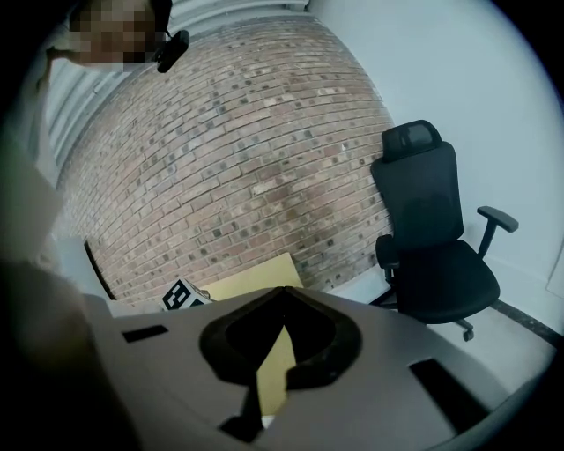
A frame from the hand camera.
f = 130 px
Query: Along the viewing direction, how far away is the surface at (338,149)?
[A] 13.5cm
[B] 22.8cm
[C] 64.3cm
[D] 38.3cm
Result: [C]
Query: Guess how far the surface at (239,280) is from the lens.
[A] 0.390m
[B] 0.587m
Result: [B]
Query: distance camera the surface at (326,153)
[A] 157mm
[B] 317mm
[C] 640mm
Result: [C]
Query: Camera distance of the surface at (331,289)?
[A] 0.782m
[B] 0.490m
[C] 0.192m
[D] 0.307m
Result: [A]
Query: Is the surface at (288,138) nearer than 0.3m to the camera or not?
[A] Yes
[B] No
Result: [B]
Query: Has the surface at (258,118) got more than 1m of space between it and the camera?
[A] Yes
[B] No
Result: [B]
